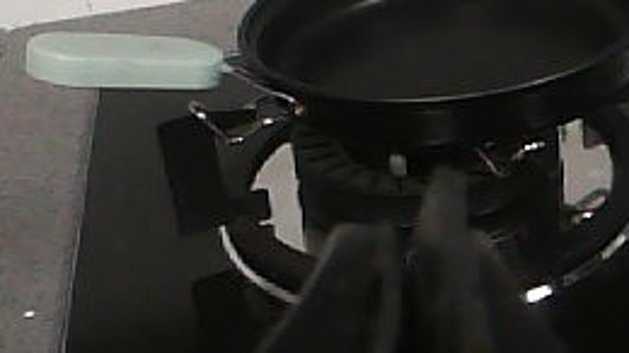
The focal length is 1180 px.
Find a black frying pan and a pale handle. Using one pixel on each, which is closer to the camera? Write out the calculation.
Black frying pan: pixel (451, 37), depth ≈ 50.4 cm
Pale handle: pixel (64, 59), depth ≈ 37.6 cm
Comparison: 37.6 < 50.4
Closer to the camera: pale handle
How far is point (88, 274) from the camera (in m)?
0.47
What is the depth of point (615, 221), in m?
0.46
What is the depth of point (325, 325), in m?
0.10
